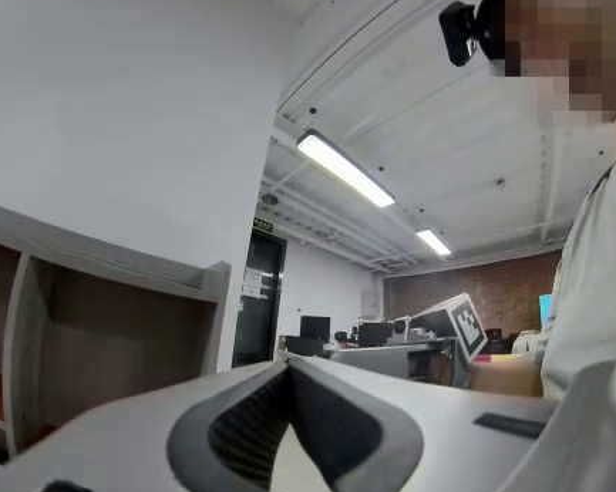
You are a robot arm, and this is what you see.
(1) Camera-to-point <179, 246> range? A rough figure will do.
Solution: 0.4 m.
(2) Is point <447, 169> nearer than 3.6 m to the camera or not? Yes or no?
Solution: Yes.
(3) Next: point <246, 381> or point <323, 231>, which is closer to the camera?
Solution: Point <246, 381>.
